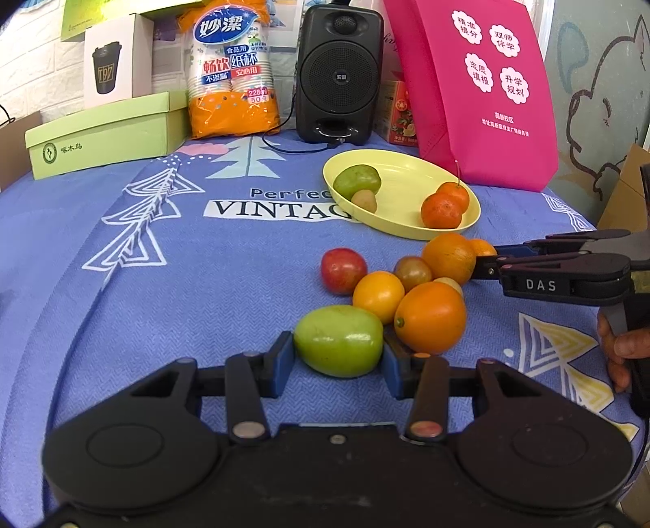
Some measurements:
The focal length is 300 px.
Prompt: Check whether the width of the green fruit at (339, 340) is under 100 mm.
Response: Yep

Prompt: Which is farther from the spot the photo was taken from, the green fruit at (339, 340) or the yellow plate?
Response: yellow plate

Prompt: i need the depth for the green box at (150, 125)
[mm] Leave out the unit.
Response: 329

